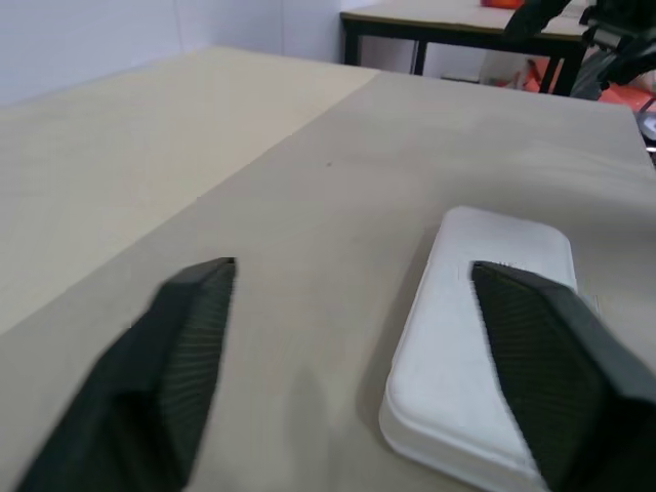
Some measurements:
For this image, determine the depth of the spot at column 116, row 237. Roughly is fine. 283 millimetres, roughly.
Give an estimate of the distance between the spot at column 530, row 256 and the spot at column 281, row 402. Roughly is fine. Straight line: 184 millimetres.
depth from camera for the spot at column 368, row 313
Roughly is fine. I'd estimate 230 millimetres.
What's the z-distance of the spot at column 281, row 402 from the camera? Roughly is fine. 187 millimetres, roughly.
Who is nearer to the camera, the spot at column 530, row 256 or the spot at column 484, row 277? Pretty sure it's the spot at column 484, row 277.
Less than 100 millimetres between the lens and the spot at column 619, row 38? No.
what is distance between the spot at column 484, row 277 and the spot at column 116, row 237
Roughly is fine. I'd say 262 millimetres.
